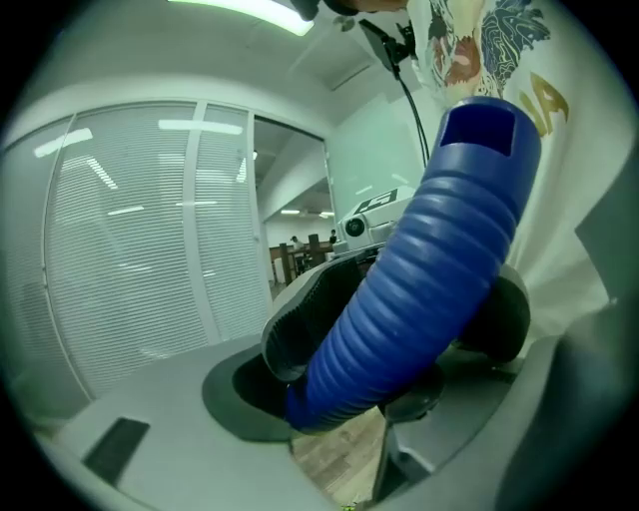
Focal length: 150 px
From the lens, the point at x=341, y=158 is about 60.1 in away.
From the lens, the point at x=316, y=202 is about 180.8 in away.
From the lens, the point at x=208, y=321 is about 33.1 in away.
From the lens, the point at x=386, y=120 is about 41.7 in away.
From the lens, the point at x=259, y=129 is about 96.8 in away.
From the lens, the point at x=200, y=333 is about 31.2 in away.
